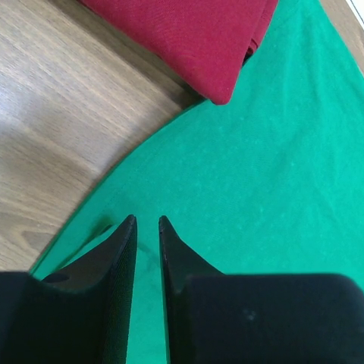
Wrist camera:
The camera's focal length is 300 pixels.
Can you confirm the folded dark red t-shirt at (202, 31) lies to the right of the end effector? True or false?
=> true
How much further along its pointing direction must the tool tip go to reach the level of the folded dark red t-shirt at (202, 31), in centimeters? Tell me briefly.
=> 9.2 centimeters more.
